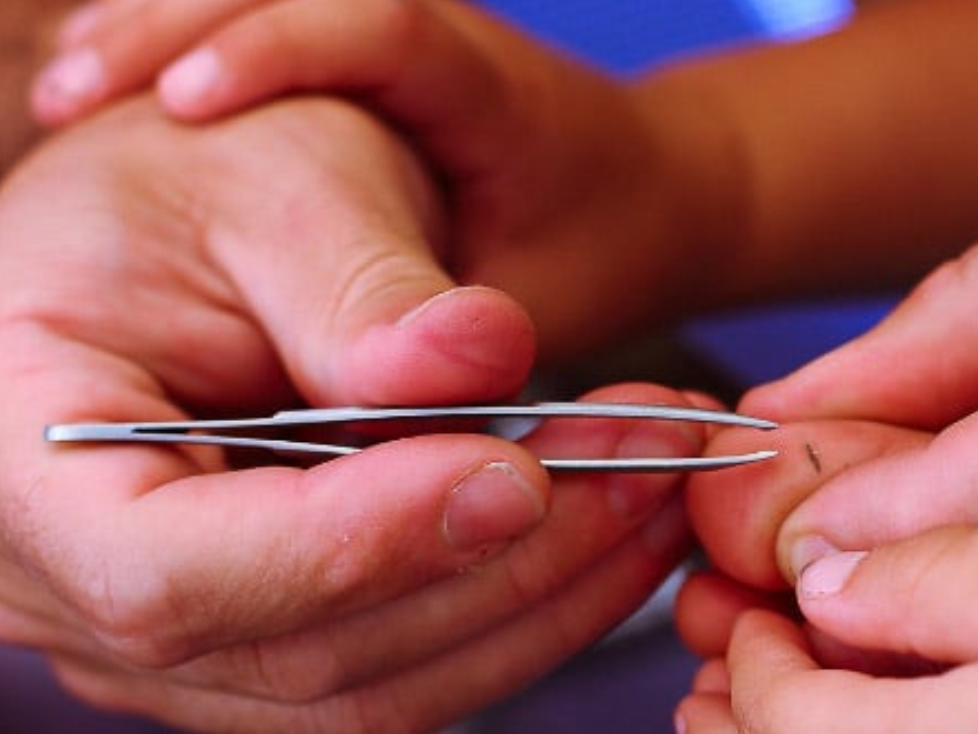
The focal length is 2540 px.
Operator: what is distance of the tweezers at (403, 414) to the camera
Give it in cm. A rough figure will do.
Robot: 31 cm
